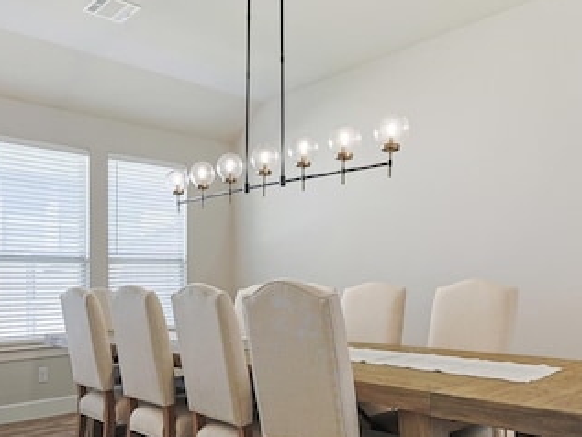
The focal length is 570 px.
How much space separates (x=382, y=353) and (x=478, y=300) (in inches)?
28.2

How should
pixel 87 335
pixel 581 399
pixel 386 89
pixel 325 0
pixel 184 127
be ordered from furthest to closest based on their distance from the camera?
pixel 184 127 → pixel 386 89 → pixel 325 0 → pixel 87 335 → pixel 581 399

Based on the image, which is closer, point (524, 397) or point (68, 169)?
point (524, 397)

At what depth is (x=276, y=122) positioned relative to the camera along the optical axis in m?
5.78

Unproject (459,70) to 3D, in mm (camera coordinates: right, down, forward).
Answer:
(1218, -1067, 4424)

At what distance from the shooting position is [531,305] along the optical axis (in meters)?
3.92

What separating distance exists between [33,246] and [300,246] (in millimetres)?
2360

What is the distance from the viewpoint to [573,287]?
3.77 meters

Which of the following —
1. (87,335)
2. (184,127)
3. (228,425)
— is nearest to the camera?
(228,425)

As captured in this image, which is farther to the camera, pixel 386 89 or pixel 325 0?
pixel 386 89

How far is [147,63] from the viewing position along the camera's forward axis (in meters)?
4.87

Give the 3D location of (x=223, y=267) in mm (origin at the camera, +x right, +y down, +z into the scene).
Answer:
(-734, 525, 6043)

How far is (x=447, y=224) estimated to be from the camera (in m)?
4.39

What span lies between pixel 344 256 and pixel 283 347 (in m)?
3.04

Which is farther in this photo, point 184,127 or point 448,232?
point 184,127

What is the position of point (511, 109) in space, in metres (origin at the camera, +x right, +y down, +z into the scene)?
(1.49, -0.73, 4.15)

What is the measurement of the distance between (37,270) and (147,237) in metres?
1.12

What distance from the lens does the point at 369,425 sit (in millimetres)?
2949

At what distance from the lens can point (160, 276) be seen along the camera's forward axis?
554cm

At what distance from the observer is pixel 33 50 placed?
4346 mm

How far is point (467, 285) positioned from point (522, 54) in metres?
1.77

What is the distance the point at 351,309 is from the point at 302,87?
2586 millimetres

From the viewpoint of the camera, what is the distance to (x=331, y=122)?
207 inches
